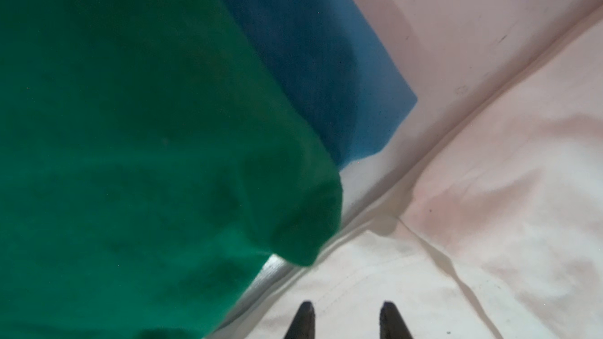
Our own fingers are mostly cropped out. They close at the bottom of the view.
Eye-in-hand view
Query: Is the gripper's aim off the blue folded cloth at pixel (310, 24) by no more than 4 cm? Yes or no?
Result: no
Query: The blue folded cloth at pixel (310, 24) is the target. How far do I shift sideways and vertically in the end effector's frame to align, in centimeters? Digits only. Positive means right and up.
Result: (-0.9, 7.9)
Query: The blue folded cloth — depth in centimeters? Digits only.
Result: 8.6
